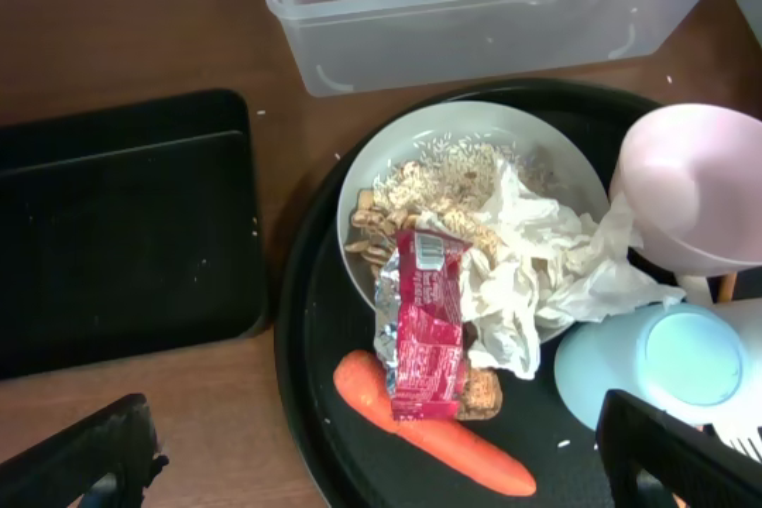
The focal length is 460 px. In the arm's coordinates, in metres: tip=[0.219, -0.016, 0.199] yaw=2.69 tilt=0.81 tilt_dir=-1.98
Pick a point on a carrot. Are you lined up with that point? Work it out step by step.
Carrot: pixel (435, 435)
Going straight down, the gripper lands at: (391, 422)
Error right in the picture ~ 0.026 m
Error up in the picture ~ -0.007 m
Picture right, in the arm's axes = (cos(yaw), sin(yaw)) = (cos(2.69), sin(2.69)) = (-0.900, 0.436)
Picture up, in the arm's axes = (-sin(yaw), cos(yaw)) = (-0.436, -0.900)
Move = error right * picture right + error up * picture up = 0.026 * (-0.900, 0.436) + (-0.007) * (-0.436, -0.900) = (-0.020, 0.018) m
Target = tip + move = (0.219, -0.016) + (-0.020, 0.018) = (0.199, 0.002) m
Distance to move = sqrt((-0.020)**2 + 0.018**2) = 0.027 m
Lined up (within 0.02 m)? 0.027 >= 0.02, so no
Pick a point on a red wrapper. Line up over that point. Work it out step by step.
Red wrapper: pixel (424, 323)
Going straight down, the gripper lands at: (391, 422)
Error right in the picture ~ 0.018 m
Error up in the picture ~ 0.049 m
Picture right, in the arm's axes = (cos(yaw), sin(yaw)) = (cos(2.69), sin(2.69)) = (-0.900, 0.436)
Picture up, in the arm's axes = (-sin(yaw), cos(yaw)) = (-0.436, -0.900)
Move = error right * picture right + error up * picture up = 0.018 * (-0.900, 0.436) + 0.049 * (-0.436, -0.900) = (-0.038, -0.036) m
Target = tip + move = (0.219, -0.016) + (-0.038, -0.036) = (0.181, -0.052) m
Distance to move = sqrt((-0.038)**2 + (-0.036)**2) = 0.052 m
Already lined up (within 0.02 m)? 0.052 >= 0.02, so no
